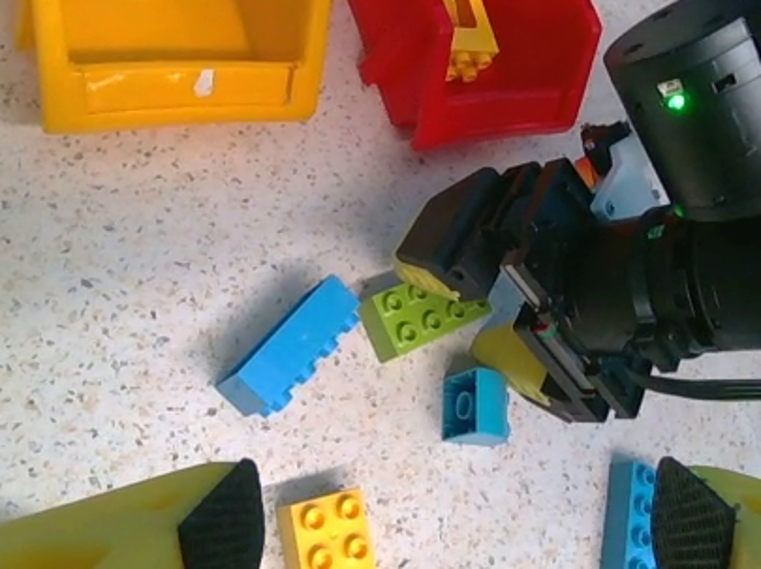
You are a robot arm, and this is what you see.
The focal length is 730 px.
Q1. Reading the picture as a north-up map, is the long blue brick at 286,344 further north than the yellow brick at 331,554?
A1. yes

Q2. In standard image coordinates, where y grows downward, which of the yellow brick at 331,554 or the long blue brick at 286,344 has the larger y value?
A2. the yellow brick

